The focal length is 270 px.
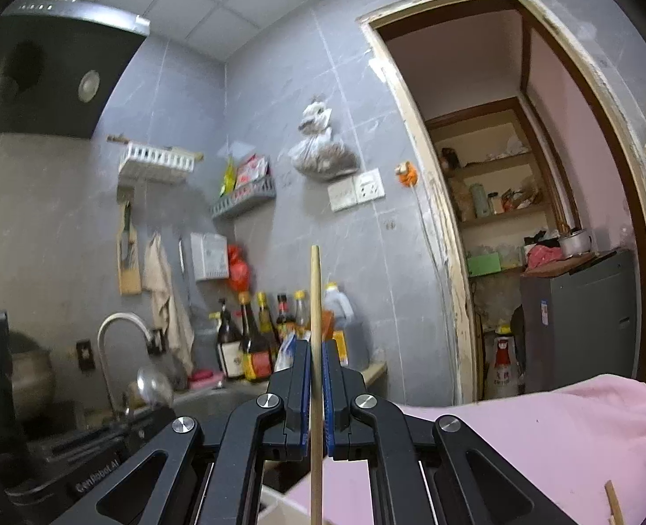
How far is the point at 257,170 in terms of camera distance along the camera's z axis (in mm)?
906

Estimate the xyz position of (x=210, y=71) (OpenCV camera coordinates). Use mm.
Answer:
(-572, -1018, 1078)

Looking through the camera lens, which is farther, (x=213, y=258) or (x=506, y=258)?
(x=506, y=258)

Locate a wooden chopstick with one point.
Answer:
[315, 299]

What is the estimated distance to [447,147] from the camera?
1838mm

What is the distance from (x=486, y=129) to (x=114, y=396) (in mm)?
2552

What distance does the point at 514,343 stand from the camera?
130.1 cm

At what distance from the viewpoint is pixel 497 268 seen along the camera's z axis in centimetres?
152.6

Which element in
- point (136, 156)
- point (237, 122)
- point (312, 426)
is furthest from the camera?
point (237, 122)

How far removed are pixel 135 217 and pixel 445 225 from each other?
3.001ft

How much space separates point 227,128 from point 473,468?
1361 millimetres

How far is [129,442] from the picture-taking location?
9.9cm

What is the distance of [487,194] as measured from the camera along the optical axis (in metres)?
1.69

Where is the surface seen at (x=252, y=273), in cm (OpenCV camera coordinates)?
(-26.8, 4.2, 101.1)

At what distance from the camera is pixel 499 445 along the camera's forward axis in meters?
0.22

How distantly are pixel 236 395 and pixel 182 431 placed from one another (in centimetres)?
71.7

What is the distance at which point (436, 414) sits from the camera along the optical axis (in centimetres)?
34.9

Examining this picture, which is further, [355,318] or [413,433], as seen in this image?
[355,318]
